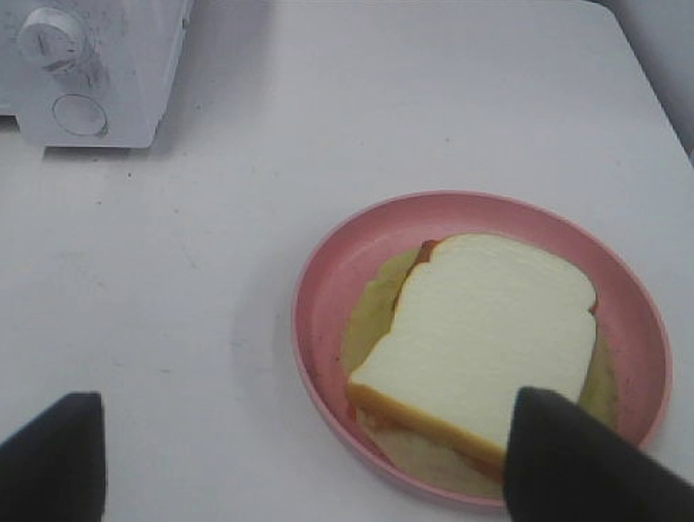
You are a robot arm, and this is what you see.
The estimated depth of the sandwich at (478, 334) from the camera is 375 millimetres.
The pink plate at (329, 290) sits 437 millimetres from the camera.
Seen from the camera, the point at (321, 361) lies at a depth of 411 millimetres.
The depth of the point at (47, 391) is 398 millimetres.
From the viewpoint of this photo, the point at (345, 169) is 531 millimetres away.
